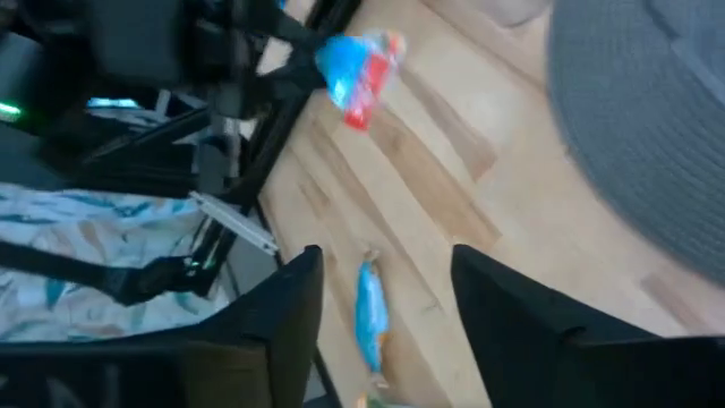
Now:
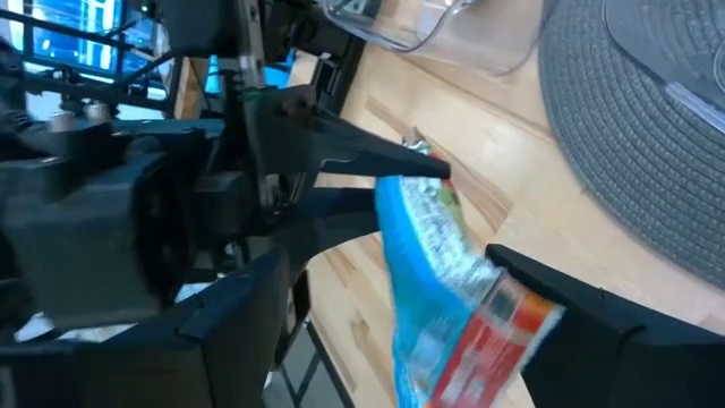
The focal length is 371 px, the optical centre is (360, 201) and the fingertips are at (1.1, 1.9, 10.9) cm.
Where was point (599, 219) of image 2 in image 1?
[575, 180]
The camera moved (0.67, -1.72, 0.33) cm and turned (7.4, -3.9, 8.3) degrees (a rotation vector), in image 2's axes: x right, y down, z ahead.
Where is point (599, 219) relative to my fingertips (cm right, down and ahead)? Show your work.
Same point in image 1: (575, 180)
Lens distortion: small
Without the rotation = (575, 180) rotated by (-7.4, 3.9, -8.3) degrees = (607, 194)
Parallax in y = 194 - 219 = -25 px
Pixels from centre = 194 - 201 = -7 px
Depth = (focal length * move down - pixels from centre * move ahead) / parallax = (371 * (-1.72) - (-7) * 0.33) / (-25) = (-638.12 - (-2.31)) / (-25) = -635.81 / (-25) = 25.4 cm
Right of the camera ~ 16.6 cm
Down from the camera ~ 1.2 cm
Offset = (right, down, depth) - fingertips = (16.6, 1.2, 25.4) - (1.1, 1.9, 10.9) = (15.5, -0.7, 14.5) cm
If I closed now, would that point be between the fingertips? no
